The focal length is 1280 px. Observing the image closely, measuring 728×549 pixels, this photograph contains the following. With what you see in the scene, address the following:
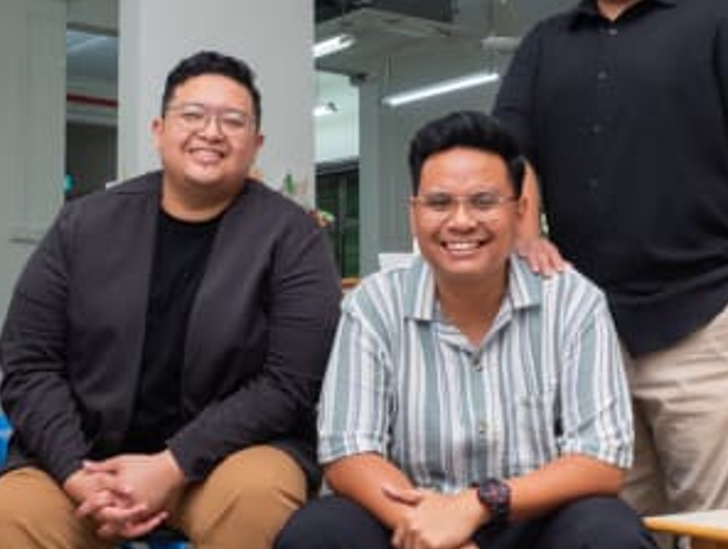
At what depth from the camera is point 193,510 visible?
6.92 ft

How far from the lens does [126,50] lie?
5.52 meters

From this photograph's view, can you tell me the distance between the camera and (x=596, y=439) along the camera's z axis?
1952 mm

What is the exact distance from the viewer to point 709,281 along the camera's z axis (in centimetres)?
220

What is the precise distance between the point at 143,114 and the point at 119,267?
3170 millimetres

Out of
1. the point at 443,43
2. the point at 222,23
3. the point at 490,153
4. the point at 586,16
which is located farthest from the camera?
the point at 443,43

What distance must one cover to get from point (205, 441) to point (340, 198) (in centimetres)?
1134

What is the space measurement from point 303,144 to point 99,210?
11.5ft

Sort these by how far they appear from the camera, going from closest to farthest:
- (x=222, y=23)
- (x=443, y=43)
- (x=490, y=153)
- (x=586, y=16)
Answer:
(x=490, y=153), (x=586, y=16), (x=222, y=23), (x=443, y=43)

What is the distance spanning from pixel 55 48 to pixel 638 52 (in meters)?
6.68

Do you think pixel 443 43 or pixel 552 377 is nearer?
pixel 552 377

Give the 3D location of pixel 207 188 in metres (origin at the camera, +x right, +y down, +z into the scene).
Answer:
(-0.28, -0.15, 2.31)

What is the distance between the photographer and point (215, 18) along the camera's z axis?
563 centimetres

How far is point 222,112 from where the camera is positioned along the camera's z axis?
2.27m

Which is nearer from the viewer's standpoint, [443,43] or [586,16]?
[586,16]

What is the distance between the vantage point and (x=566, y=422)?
2.00 metres

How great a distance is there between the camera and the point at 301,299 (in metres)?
2.26

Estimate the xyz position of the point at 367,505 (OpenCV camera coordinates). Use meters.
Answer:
(0.01, 0.35, 1.94)

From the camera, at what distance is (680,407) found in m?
2.21

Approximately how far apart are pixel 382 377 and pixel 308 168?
3866mm

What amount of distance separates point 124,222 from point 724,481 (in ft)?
3.80

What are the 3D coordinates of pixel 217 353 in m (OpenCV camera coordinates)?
(-0.25, 0.14, 2.23)

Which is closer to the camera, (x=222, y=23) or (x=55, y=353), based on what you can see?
(x=55, y=353)
